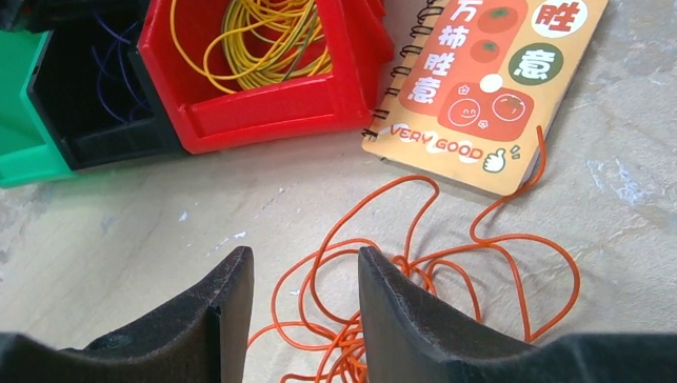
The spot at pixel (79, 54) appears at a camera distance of 33.3 cm.
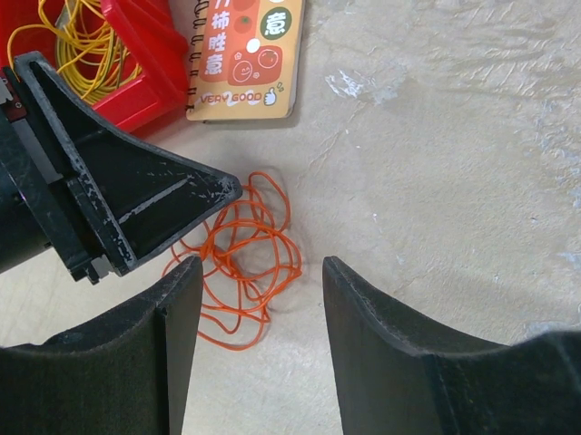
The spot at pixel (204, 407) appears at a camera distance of 26.1 cm.
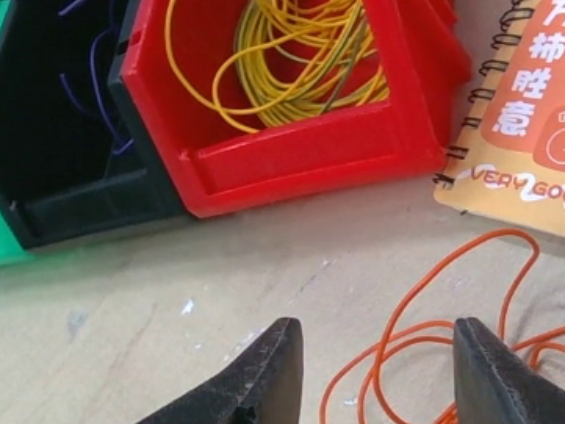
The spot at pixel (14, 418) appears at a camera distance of 38.1 cm.
